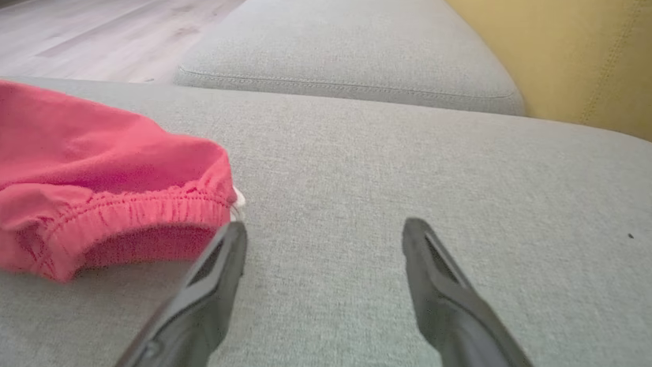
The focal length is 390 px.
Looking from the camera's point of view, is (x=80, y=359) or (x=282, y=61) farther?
(x=282, y=61)

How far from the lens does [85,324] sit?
0.170 m

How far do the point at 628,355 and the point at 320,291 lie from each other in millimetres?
150

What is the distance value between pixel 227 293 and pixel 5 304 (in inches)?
6.24

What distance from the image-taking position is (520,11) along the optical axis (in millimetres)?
719

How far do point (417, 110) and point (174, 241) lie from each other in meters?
0.292

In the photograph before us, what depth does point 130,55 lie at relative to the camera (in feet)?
5.415

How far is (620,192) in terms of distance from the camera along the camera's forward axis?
0.296 metres

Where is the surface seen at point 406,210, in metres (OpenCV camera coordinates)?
(0.052, 0.017, 0.249)

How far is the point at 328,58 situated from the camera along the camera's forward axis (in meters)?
0.593

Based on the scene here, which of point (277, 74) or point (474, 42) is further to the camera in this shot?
point (474, 42)

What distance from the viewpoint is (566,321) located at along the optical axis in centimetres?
19.1

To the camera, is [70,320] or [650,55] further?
[650,55]

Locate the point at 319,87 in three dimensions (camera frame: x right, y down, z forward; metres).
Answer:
(-0.010, -0.138, 0.567)

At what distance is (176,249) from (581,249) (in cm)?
23.5

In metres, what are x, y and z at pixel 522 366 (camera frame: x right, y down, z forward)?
(0.032, 0.030, 0.062)

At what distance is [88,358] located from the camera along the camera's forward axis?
0.519 ft

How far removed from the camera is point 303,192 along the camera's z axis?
255 millimetres

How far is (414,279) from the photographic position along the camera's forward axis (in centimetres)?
9.1

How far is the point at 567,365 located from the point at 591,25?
51.2 centimetres

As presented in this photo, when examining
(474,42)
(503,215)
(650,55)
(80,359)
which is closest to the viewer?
(80,359)

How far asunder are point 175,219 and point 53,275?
0.069 metres

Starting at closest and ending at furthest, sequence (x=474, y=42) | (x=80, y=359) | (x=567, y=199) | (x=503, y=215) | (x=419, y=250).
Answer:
1. (x=419, y=250)
2. (x=80, y=359)
3. (x=503, y=215)
4. (x=567, y=199)
5. (x=474, y=42)
